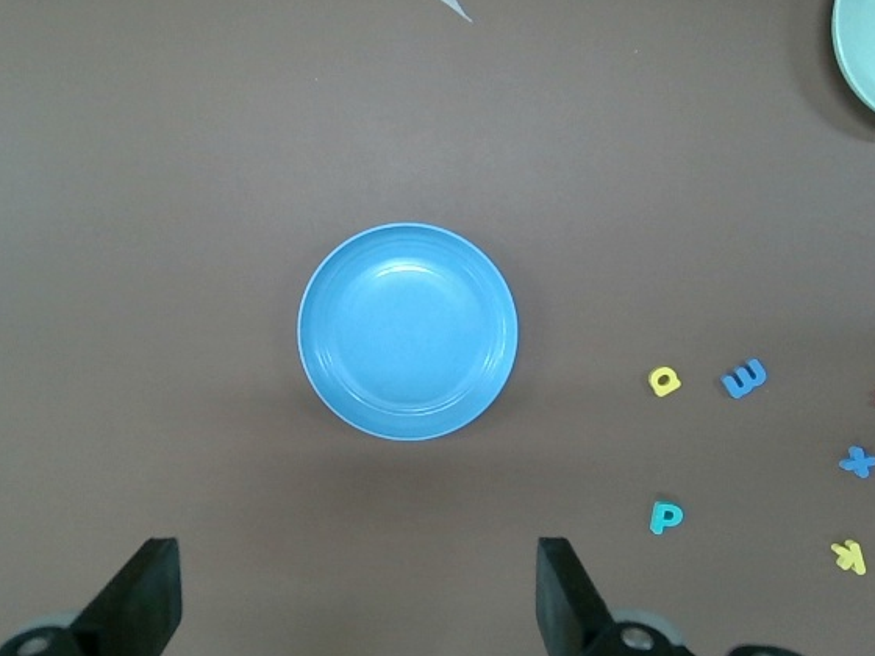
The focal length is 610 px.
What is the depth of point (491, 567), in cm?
59.1
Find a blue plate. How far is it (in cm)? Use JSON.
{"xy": [405, 324], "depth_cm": 56.3}
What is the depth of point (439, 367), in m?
0.565
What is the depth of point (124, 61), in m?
0.551
